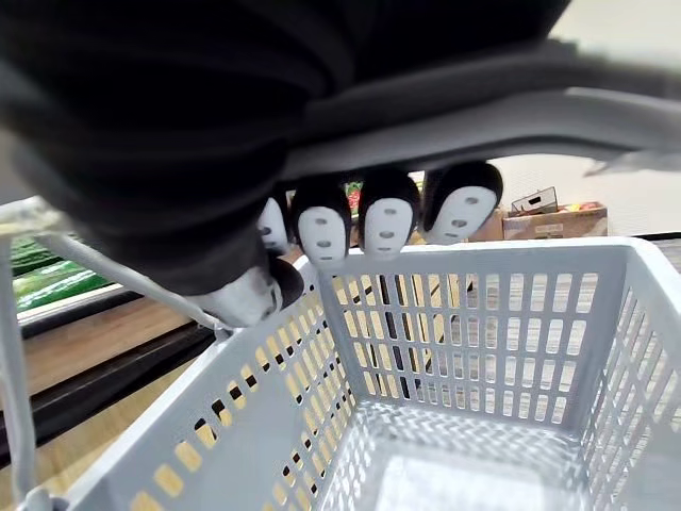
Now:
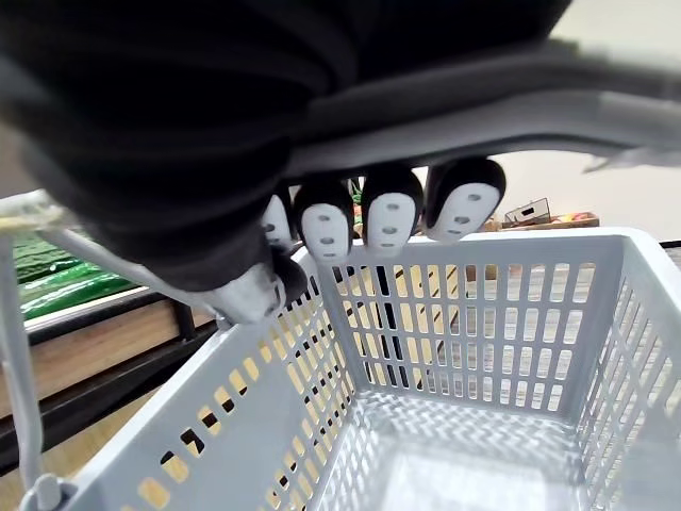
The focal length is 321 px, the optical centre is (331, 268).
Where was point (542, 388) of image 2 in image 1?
[545, 400]
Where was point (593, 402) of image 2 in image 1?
[597, 415]
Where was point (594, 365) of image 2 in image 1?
[598, 377]
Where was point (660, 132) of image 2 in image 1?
on the gripper
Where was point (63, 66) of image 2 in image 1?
on the gripper
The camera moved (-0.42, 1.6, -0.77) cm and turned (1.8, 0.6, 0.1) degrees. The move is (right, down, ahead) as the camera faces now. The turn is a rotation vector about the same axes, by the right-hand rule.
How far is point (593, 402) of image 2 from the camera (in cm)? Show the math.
In image 1: (597, 415)
Lens distortion: small
With the camera's turn undone = (597, 415) rotated by (-1.8, -0.6, -0.1) degrees = (596, 426)
Parallax in y = 426 - 402 = 24 px
Pixels from centre = 426 - 268 = 158 px
Depth = (focal length * move down - pixels from centre * move ahead) / parallax = (321 * 1.6 - 158 * (-0.77)) / 24 = (513.6 - (-121.66)) / 24 = 635.26 / 24 = 26.5 cm
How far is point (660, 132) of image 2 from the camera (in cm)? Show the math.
In image 1: it moves with the camera, so can't triangulate
Depth by eye: about 5.9 cm
